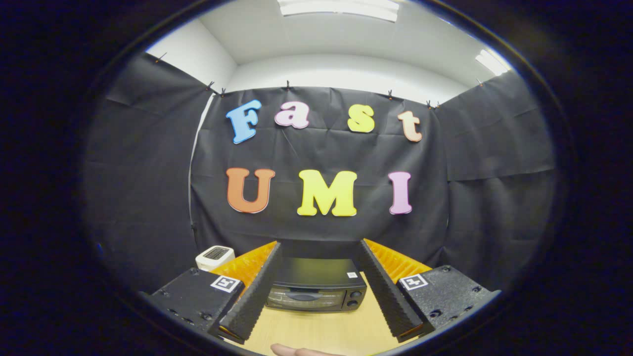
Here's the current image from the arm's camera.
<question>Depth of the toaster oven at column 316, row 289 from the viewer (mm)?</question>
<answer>373 mm from the camera.</answer>
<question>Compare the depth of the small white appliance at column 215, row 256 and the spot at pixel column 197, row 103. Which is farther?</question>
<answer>The spot at pixel column 197, row 103 is further away.</answer>
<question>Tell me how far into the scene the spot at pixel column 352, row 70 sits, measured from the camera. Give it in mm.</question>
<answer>1198 mm, roughly.</answer>
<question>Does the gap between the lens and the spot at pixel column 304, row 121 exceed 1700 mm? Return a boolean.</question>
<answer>false</answer>
